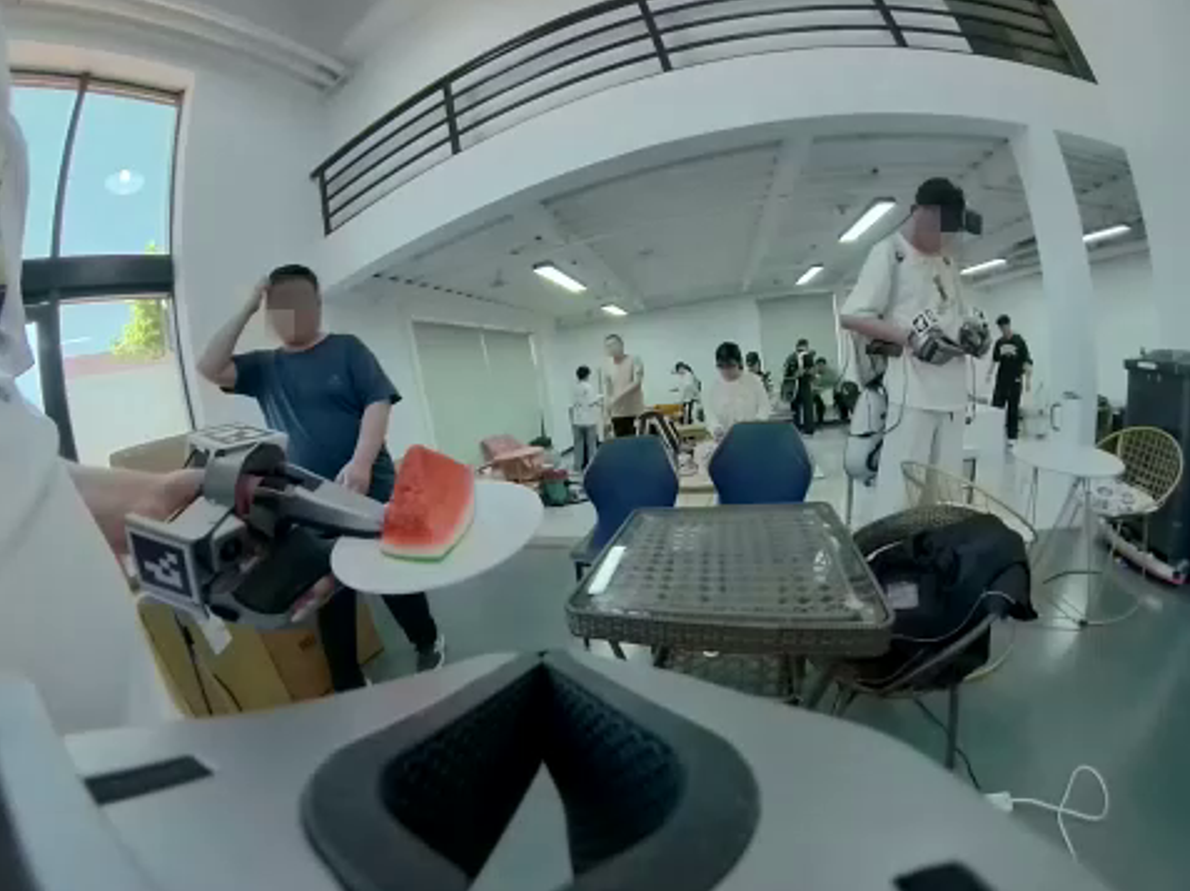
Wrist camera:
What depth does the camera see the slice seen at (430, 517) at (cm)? 25.4 centimetres.
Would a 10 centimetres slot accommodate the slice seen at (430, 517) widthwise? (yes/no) Yes.
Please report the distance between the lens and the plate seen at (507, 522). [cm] 26.6 centimetres.
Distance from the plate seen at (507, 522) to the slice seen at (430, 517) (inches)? 2.1 inches.
